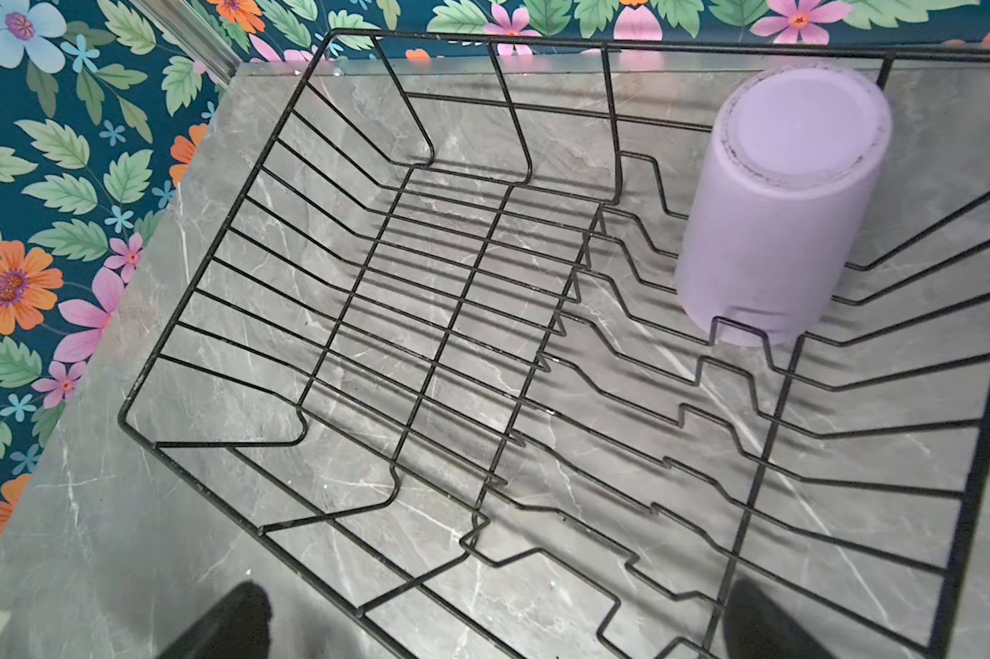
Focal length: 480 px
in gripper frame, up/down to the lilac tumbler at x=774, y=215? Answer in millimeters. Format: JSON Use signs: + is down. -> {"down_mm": -40}
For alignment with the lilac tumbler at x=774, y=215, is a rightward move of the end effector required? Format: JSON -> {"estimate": true}
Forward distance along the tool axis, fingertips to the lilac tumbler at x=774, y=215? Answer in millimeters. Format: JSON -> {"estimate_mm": 126}
